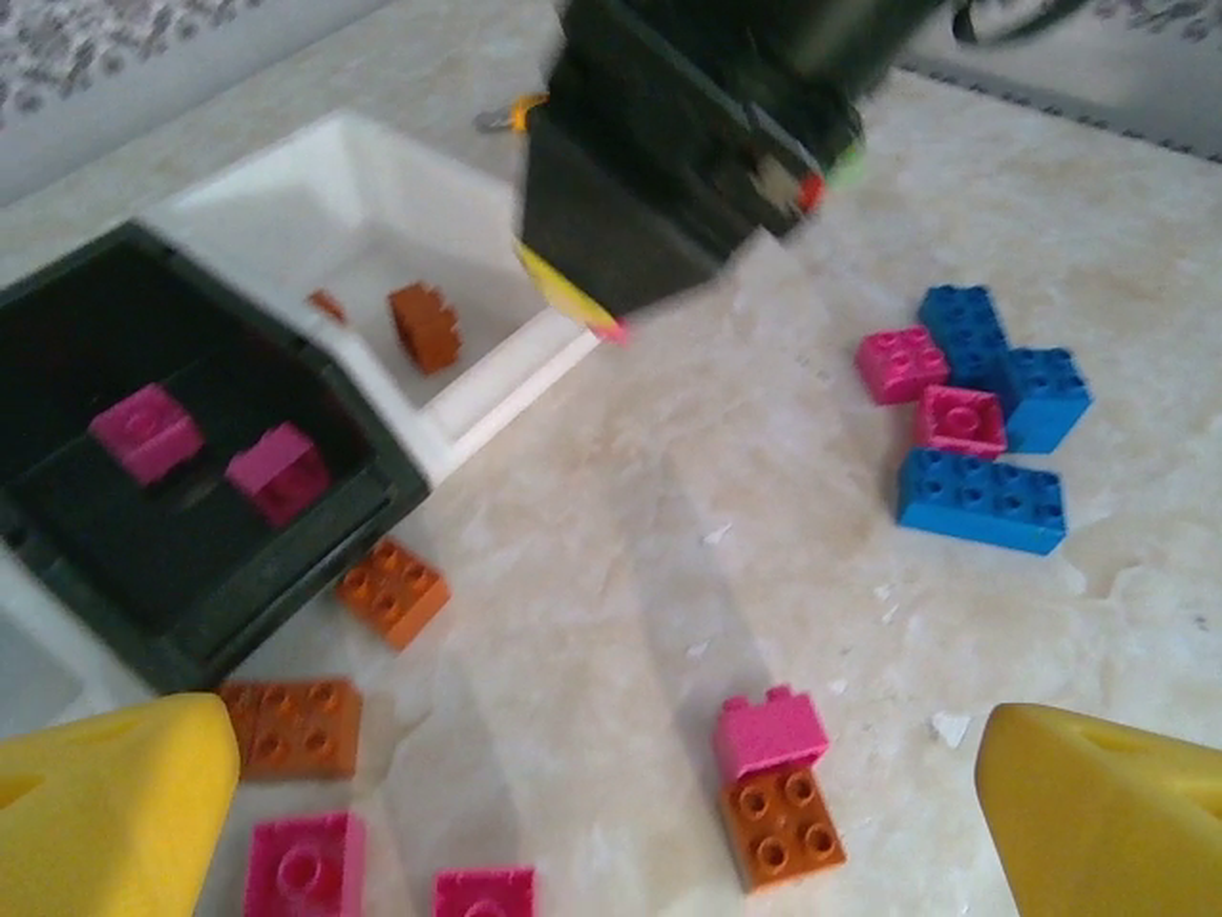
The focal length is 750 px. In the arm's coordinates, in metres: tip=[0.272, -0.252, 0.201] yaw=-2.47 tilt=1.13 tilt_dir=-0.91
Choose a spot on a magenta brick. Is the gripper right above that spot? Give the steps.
Magenta brick: pixel (778, 734)
Where the gripper would land: below the image
Offset right in the image: about 0.060 m
Offset up in the image: about 0.053 m
Image right, in the arm's axes = (cos(yaw), sin(yaw)) = (cos(-2.47), sin(-2.47)) = (-0.783, -0.622)
Image up, in the arm's axes = (-sin(yaw), cos(yaw)) = (0.622, -0.783)
Move = offset right * image right + offset up * image up = 0.060 * (-0.783, -0.622) + 0.053 * (0.622, -0.783) = (-0.014, -0.079) m
Target = tip + move = (0.272, -0.252) + (-0.014, -0.079) = (0.258, -0.331) m
Length of the move = sqrt((-0.014)^2 + (-0.079)^2) = 0.080 m
Lined up (within 0.02 m)? 0.080 >= 0.02, so no
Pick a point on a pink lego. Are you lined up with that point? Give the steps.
Pink lego: pixel (146, 430)
Where the gripper would land: below the image
Offset right in the image: about -0.200 m
Offset up in the image: about 0.183 m
Image right, in the arm's axes = (cos(yaw), sin(yaw)) = (cos(-2.47), sin(-2.47)) = (-0.783, -0.622)
Image up, in the arm's axes = (-sin(yaw), cos(yaw)) = (0.622, -0.783)
Move = offset right * image right + offset up * image up = -0.200 * (-0.783, -0.622) + 0.183 * (0.622, -0.783) = (0.270, -0.019) m
Target = tip + move = (0.272, -0.252) + (0.270, -0.019) = (0.542, -0.271) m
Length of the move = sqrt(0.270^2 + (-0.019)^2) = 0.271 m
Lined up (within 0.02 m)? 0.271 >= 0.02, so no
